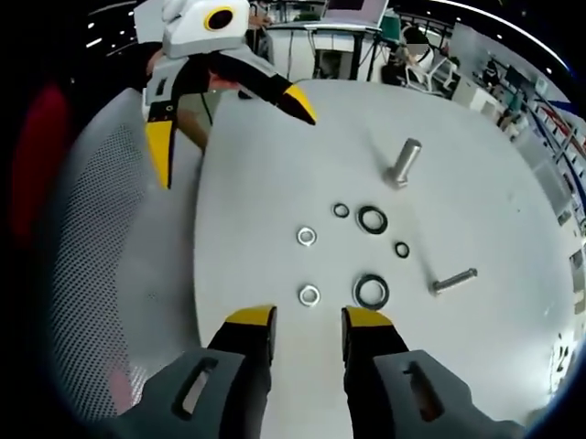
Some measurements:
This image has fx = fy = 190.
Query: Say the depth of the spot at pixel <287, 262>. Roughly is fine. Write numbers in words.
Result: one hundred seventy-four millimetres
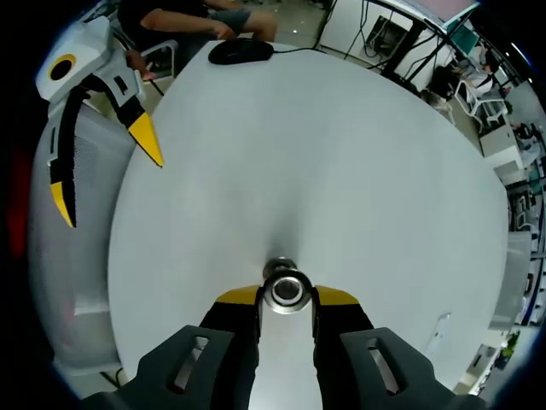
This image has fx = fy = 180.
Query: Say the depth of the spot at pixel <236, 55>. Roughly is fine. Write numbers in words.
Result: two hundred eighteen millimetres
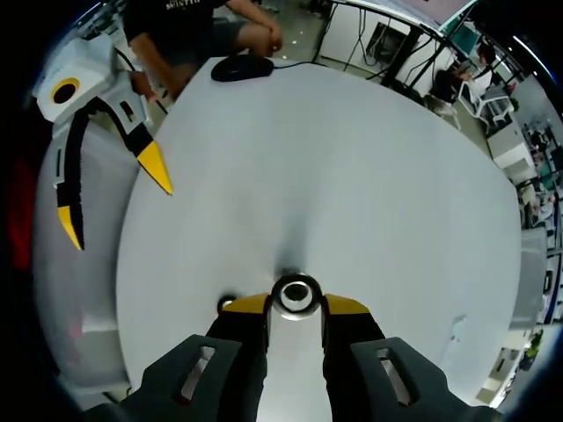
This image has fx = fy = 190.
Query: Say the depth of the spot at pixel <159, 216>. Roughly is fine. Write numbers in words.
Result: two hundred two millimetres
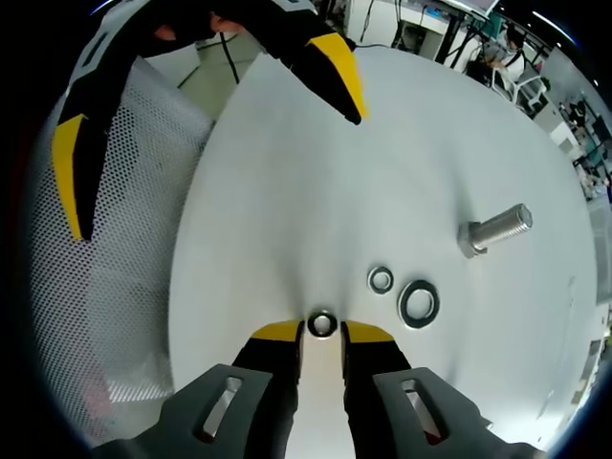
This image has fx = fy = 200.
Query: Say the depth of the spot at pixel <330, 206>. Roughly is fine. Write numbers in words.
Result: one hundred forty-six millimetres
